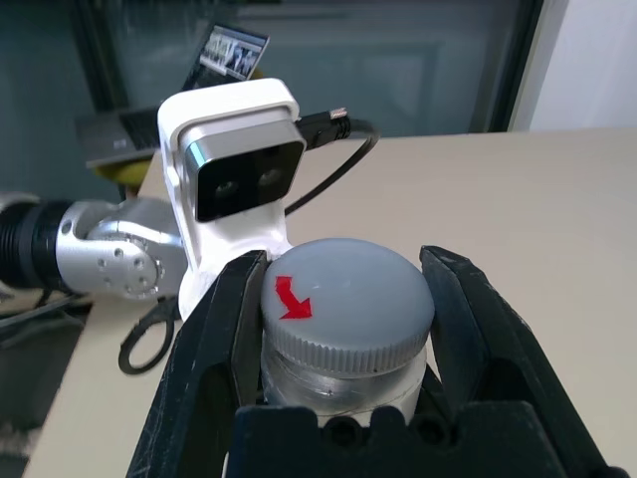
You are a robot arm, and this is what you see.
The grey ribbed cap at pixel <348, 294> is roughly 4.6 centimetres across.
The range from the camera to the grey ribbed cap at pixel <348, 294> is 10.8 centimetres.
